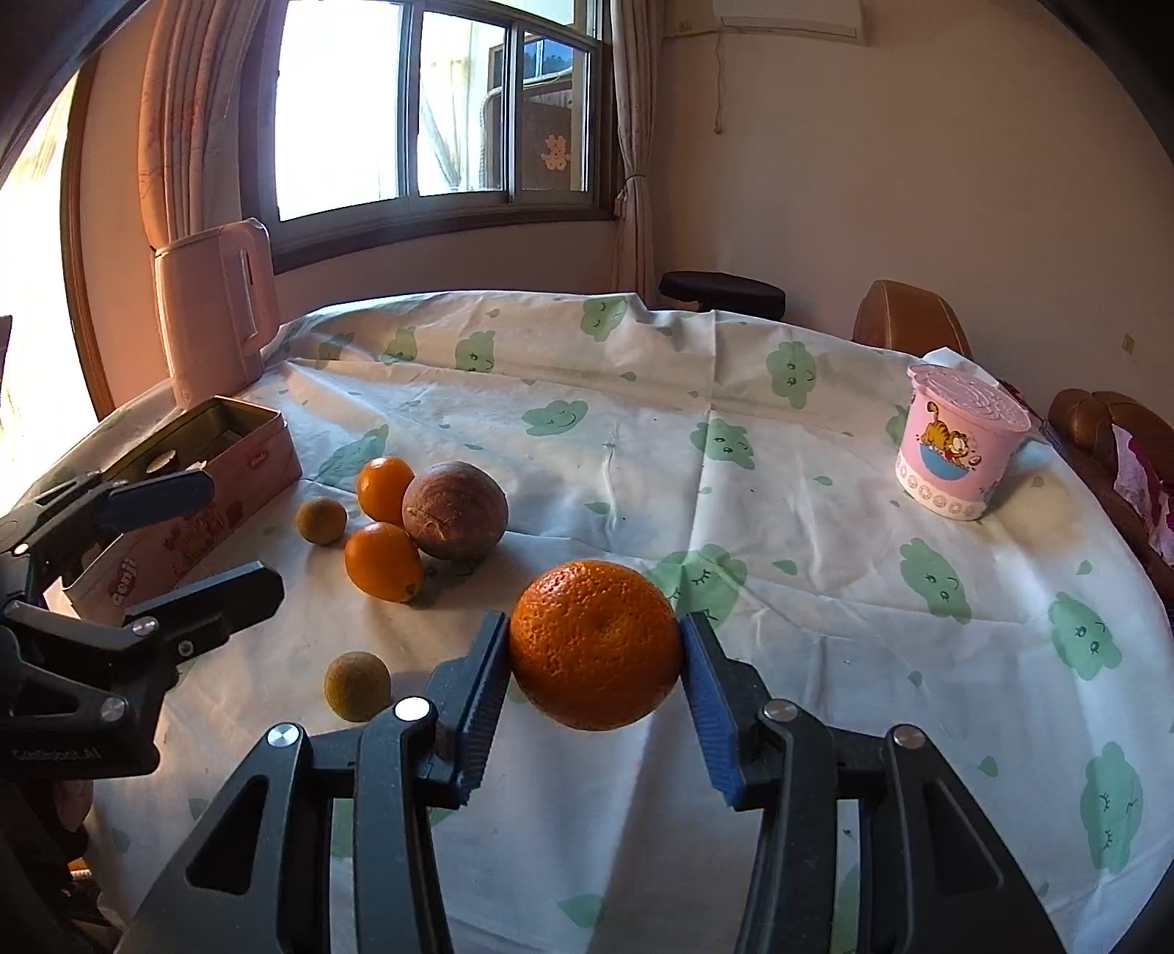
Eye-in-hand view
The brownish-purple fruit near (454, 508) is the target. Does the larger orange near (593, 630) need to go farther from the camera or closer to it to reach it? Pick one.
a. farther b. closer
a.
In the image, should the pink cartoon cup move up or down to reach the larger orange near (593, 630)?
a. down b. up
a.
Relative to the larger orange near (593, 630), how far left/right, up/down and forward/back is the small orange near (381, 558), using the camera's directions?
a. 3.6in right, then 0.3in up, then 3.0in forward b. 3.6in left, then 0.3in up, then 3.0in forward
b.
With respect to the brownish-purple fruit near (454, 508), is the pink cartoon cup on the right or the left as seen in the photo?
a. right b. left
a.
If a person carried the pink cartoon cup to the larger orange near (593, 630), would they be moving it farther from the camera or closer to the camera?
a. farther b. closer
b.
With fingers that open to 1in, is the larger orange near (593, 630) too wide for the gripper to close around it?
a. No b. Yes
b.
Is the width of the brownish-purple fruit near (454, 508) smaller than 1.2in?
a. Yes b. No
b.
